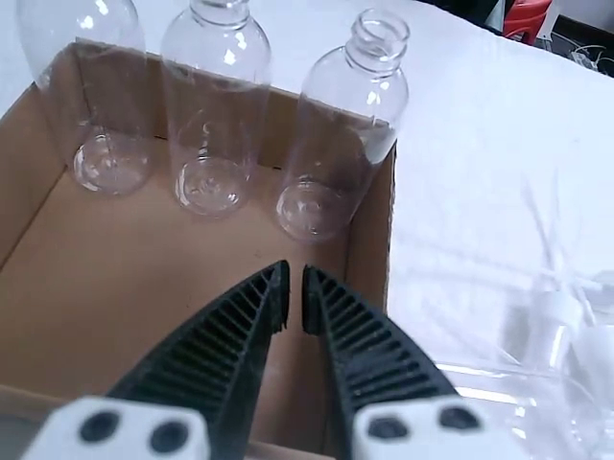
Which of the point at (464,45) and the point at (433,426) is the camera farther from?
The point at (464,45)
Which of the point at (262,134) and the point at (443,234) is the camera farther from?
The point at (443,234)
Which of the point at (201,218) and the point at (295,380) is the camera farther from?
The point at (201,218)
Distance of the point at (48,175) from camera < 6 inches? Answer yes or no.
No
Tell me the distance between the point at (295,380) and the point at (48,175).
6.1 inches
